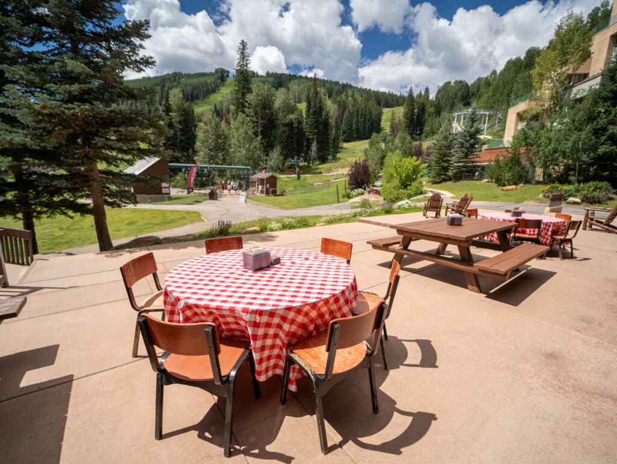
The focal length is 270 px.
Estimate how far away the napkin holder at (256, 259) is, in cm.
247.3
